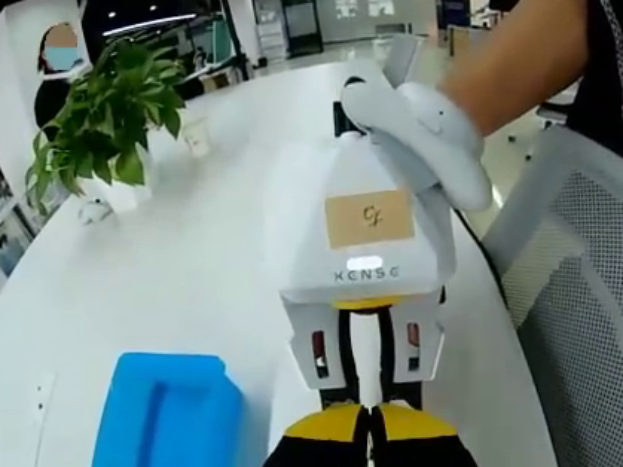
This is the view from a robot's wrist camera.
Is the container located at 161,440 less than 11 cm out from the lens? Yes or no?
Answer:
no
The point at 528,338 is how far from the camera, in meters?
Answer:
roughly 0.254 m
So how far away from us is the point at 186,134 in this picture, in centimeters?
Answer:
roughly 67.8 cm
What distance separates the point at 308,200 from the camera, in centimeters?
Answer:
roughly 11.0 cm
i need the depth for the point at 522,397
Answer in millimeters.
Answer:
roughly 178 mm
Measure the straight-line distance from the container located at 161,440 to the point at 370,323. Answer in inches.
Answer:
roughly 9.1 in
